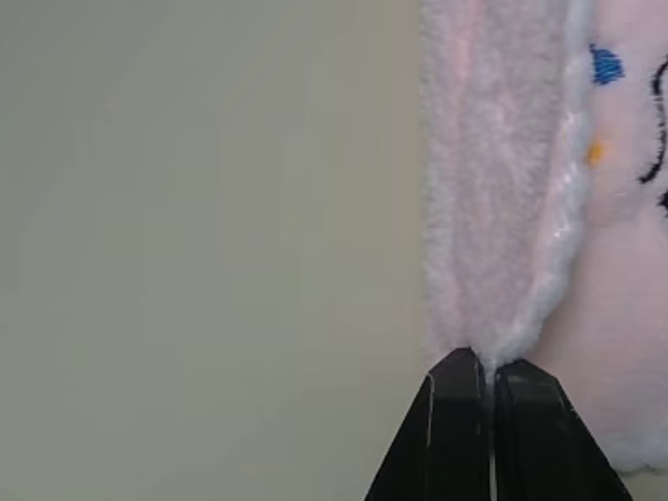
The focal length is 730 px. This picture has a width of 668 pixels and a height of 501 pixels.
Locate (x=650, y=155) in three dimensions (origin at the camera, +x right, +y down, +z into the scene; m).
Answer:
(0.065, -0.020, 0.144)

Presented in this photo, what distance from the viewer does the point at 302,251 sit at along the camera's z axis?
147 mm

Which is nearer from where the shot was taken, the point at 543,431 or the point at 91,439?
the point at 543,431

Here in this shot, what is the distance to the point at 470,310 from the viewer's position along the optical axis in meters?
0.14

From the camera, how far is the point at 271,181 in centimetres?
14.8

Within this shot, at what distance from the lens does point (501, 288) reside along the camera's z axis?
134 millimetres

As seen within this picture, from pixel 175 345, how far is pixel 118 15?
6.6cm

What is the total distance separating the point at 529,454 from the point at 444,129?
0.07 meters

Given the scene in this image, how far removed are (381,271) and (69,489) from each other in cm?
7.5

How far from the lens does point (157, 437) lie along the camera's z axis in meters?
0.14

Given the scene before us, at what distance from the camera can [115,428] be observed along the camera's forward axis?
5.63 inches

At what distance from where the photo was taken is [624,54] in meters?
0.14

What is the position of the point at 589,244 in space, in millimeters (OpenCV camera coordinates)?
(52, -1, 142)

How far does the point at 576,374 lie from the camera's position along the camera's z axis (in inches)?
5.59

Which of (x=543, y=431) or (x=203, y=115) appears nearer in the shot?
(x=543, y=431)

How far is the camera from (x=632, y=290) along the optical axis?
0.464 feet

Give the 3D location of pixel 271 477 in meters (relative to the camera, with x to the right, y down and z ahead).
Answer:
(-0.012, 0.045, 0.142)

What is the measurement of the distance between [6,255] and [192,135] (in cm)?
4.3

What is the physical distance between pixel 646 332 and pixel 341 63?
83 mm

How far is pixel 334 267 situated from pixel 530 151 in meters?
0.04
